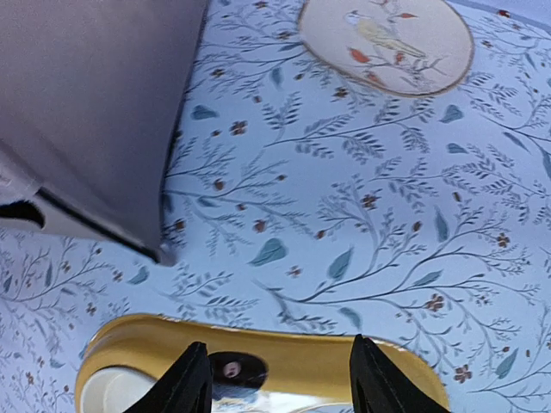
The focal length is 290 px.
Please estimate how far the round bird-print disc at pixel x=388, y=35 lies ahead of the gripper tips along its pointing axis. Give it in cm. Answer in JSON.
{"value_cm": 26.5}
